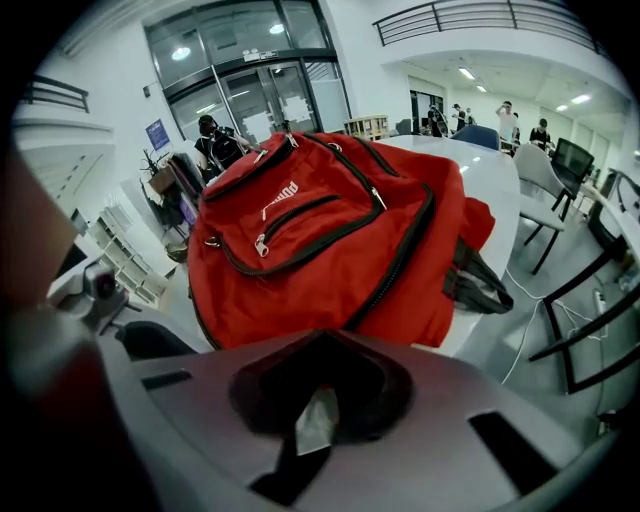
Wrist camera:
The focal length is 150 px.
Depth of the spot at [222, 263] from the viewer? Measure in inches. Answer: 6.6 inches
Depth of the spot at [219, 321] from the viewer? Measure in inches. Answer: 4.4 inches
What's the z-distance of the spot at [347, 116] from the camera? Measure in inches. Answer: 105.4 inches
